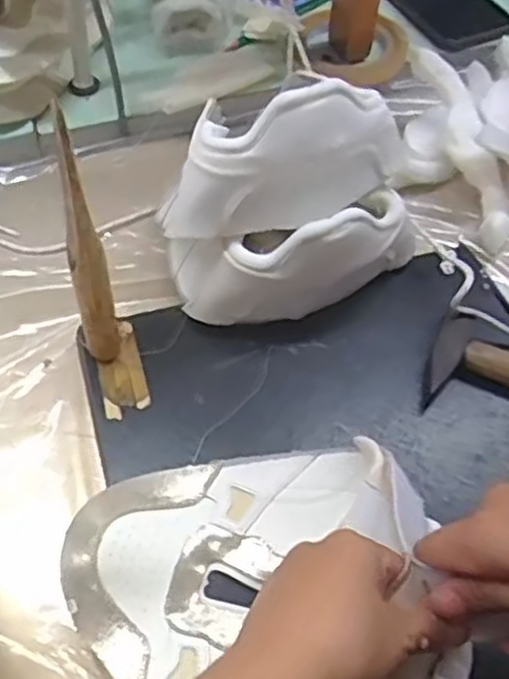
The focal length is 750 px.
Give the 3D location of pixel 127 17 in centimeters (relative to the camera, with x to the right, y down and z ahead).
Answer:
(-13.5, -33.4, 76.9)

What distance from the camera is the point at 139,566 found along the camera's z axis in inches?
17.12

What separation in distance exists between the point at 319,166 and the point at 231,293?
0.101 m

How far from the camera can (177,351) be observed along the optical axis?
21.05 inches

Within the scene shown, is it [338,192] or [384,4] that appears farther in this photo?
[384,4]

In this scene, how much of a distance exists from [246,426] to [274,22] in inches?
16.85

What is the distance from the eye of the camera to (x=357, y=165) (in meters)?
0.520

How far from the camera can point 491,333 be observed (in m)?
0.545

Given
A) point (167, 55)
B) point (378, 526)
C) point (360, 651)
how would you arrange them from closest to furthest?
point (360, 651)
point (378, 526)
point (167, 55)

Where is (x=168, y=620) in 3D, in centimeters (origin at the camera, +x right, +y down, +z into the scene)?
(-5.1, 16.2, 42.2)

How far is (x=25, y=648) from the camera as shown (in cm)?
43.0

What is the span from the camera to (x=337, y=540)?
0.356 metres

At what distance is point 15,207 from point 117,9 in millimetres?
269

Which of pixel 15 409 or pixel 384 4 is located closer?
pixel 15 409

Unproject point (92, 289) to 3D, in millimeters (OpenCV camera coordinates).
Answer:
(-104, -31, 463)

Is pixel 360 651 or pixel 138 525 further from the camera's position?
pixel 138 525

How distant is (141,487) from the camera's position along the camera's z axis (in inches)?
18.40

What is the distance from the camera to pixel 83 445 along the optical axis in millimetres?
511

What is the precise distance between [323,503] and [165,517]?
9.7 centimetres

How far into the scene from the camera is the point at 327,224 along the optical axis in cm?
49.7

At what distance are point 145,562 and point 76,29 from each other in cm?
47.0

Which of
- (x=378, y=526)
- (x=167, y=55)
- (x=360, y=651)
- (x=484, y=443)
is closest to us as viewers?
(x=360, y=651)

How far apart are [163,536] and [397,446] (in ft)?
0.549
